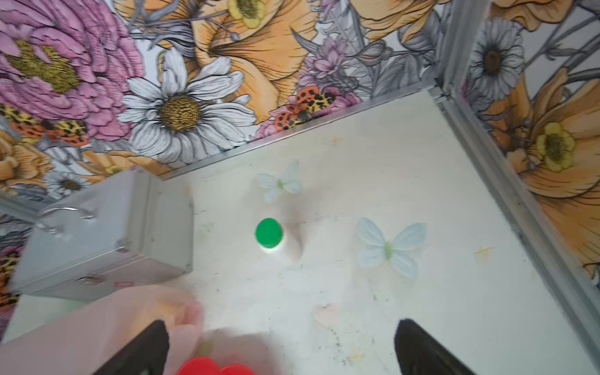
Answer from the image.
What distance separates the surface at (x=303, y=240) from the camera? I need it in centimeters.
Answer: 43.7 cm.
What distance separates the surface at (x=465, y=24) from the camera? I need it in centimeters.
Answer: 45.3 cm.
What distance separates the surface at (x=517, y=306) from the camera? I need it in centimeters.
Answer: 32.0 cm.
What distance separates the surface at (x=45, y=72) from the camera? I need it in centimeters.
Answer: 40.5 cm.
What distance separates the surface at (x=486, y=153) from the camera? I need it in centimeters.
Answer: 46.2 cm.
